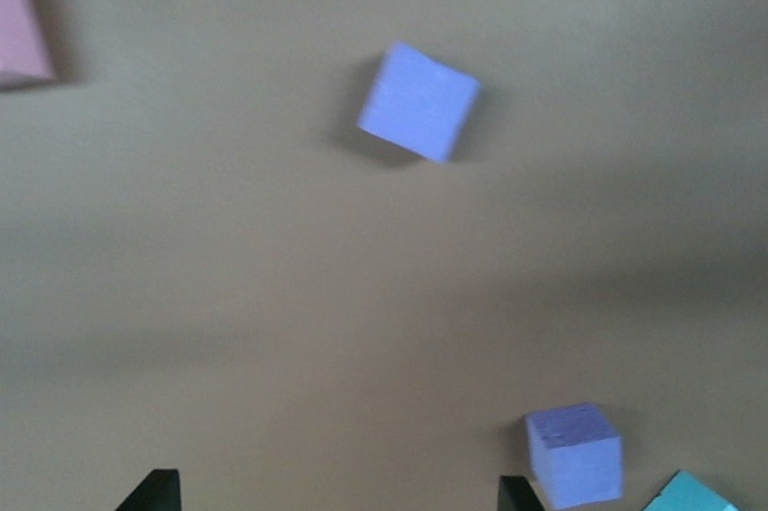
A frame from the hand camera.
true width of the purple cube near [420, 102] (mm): 61
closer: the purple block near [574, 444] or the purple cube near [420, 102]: purple cube
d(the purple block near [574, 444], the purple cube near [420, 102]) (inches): 11.6
